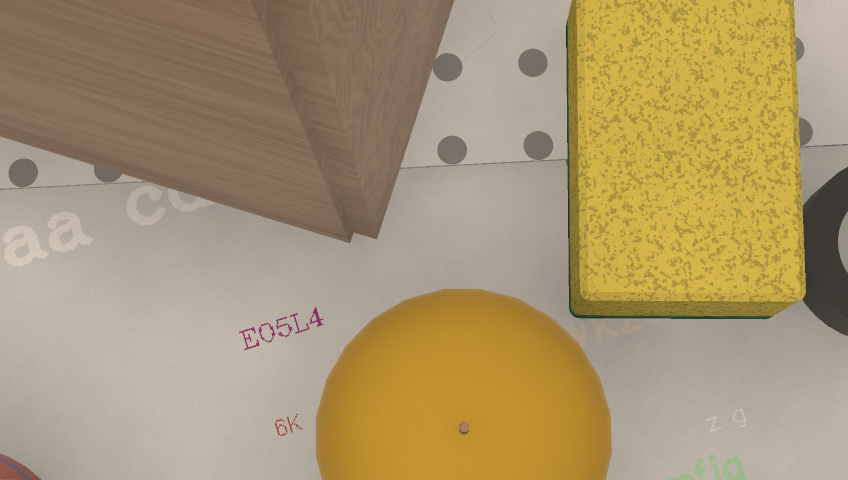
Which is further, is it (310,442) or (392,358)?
(310,442)

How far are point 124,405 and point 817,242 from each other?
8.08 inches

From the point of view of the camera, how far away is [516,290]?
418 mm

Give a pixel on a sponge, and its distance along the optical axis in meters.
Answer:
(683,159), 0.381 meters

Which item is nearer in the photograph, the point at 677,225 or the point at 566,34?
the point at 677,225

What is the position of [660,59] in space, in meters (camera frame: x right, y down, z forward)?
(0.065, -0.049, 0.386)

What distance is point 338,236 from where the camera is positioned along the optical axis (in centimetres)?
41.4

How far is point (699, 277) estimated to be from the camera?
37.5 cm

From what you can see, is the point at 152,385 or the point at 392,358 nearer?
the point at 392,358

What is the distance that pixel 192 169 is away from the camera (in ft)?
1.245

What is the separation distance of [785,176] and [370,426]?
13.1 cm

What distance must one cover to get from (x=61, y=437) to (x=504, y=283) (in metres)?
0.137

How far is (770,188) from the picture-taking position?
1.244 ft

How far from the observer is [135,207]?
1.394 ft

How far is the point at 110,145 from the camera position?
38.3 centimetres

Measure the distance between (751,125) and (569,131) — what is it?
0.184 ft

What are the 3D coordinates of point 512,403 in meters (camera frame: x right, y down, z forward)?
(0.021, 0.040, 0.342)

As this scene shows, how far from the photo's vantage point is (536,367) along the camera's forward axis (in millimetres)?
347
